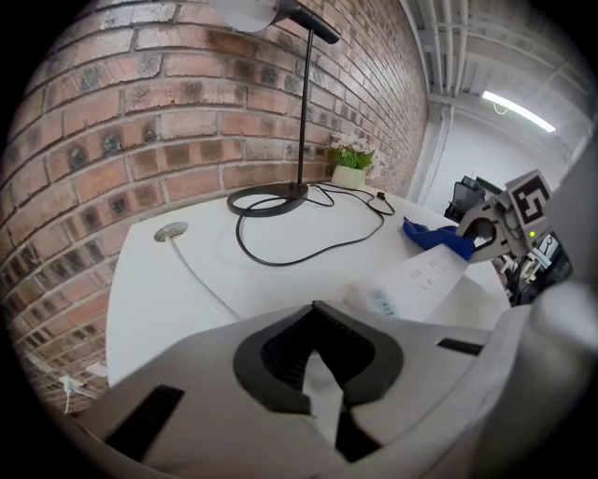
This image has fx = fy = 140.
[INFO] range to pixel <385, 177>: 110.9 cm
[INFO] the cloth at <435, 236> distance to camera: 18.8 cm
[INFO] pixel <317, 132> distance from lens: 40.1 cm
[INFO] closest between pixel <263, 134> and pixel <327, 293>: pixel <327, 293>
[INFO] 3D distance between the cloth at <435, 236> and pixel <263, 134>: 41.9 cm
